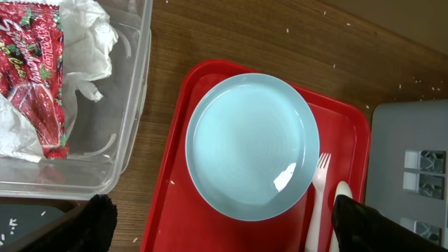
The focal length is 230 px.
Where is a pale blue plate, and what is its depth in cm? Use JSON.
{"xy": [253, 139], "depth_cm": 30.4}
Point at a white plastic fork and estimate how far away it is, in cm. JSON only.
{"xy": [319, 178], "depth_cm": 32.9}
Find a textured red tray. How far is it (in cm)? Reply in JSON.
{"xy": [187, 227], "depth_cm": 27.6}
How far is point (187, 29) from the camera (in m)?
0.290
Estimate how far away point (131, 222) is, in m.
0.260
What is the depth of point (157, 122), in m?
0.274
